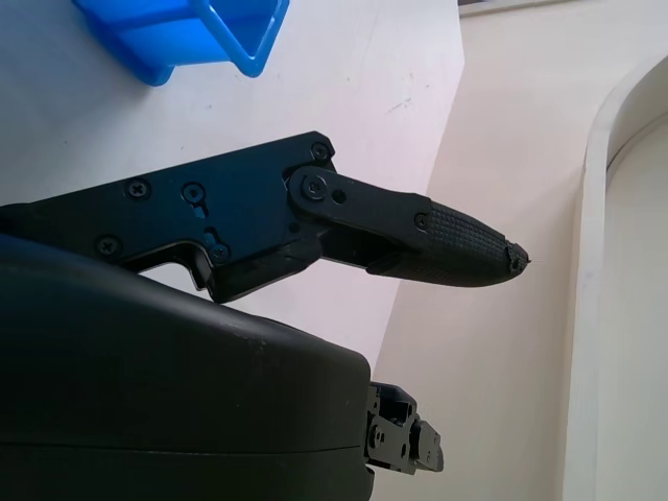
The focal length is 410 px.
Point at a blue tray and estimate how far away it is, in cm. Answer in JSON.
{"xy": [189, 31], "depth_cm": 17.8}
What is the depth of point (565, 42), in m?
0.792
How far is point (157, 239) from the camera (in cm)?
7.6
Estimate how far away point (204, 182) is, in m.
0.081
